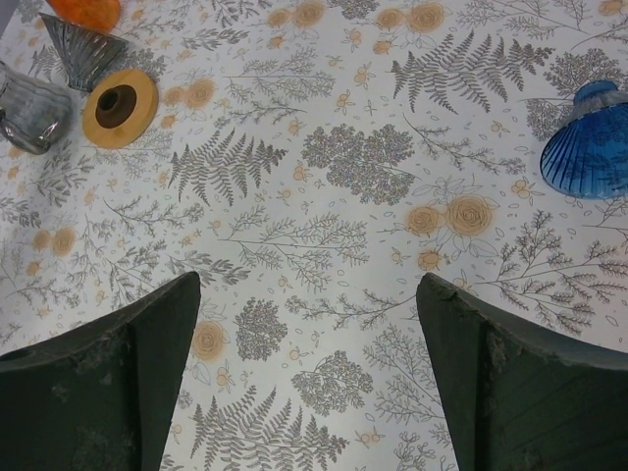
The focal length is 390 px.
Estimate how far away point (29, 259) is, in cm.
51.2
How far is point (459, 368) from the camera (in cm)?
10.8
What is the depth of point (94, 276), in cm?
47.1
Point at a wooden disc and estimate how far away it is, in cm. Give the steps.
Location: (114, 137)
Endpoints: (89, 139), (150, 78)
Apparent span = sqrt((150 - 89)**2 + (139 - 78)**2) = 86 px
True span ~ 12.0 cm
Distance from the camera = focal length * true span / apparent span = 390 * 12.0 / 86 = 54.4 cm
